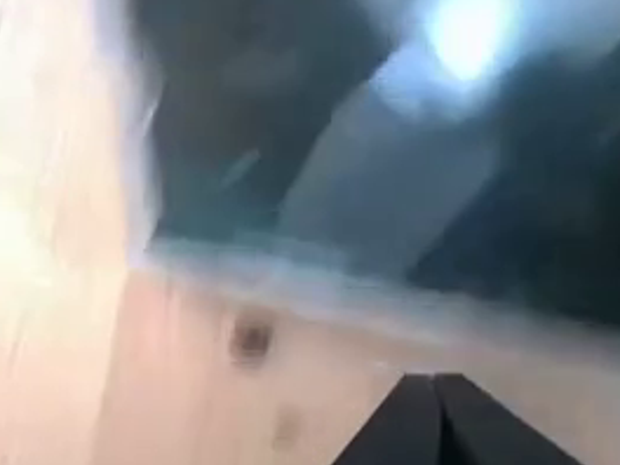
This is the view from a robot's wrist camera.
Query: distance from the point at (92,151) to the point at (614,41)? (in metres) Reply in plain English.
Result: Going straight from the point at (92,151) to the point at (614,41) covers 0.086 m.
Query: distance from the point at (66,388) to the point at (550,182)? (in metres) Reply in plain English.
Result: Going straight from the point at (66,388) to the point at (550,182) covers 0.082 m.
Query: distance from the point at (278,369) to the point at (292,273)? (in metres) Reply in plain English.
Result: Going straight from the point at (278,369) to the point at (292,273) covers 0.015 m.
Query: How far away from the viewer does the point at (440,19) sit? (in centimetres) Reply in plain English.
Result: In camera coordinates, the point at (440,19) has a depth of 12.4 cm.
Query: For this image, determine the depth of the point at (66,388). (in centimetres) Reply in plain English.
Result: Measured from the camera, the point at (66,388) is 12.2 cm away.
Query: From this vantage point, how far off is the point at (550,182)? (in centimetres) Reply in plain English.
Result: From where the picture was taken, the point at (550,182) is about 11.5 cm away.
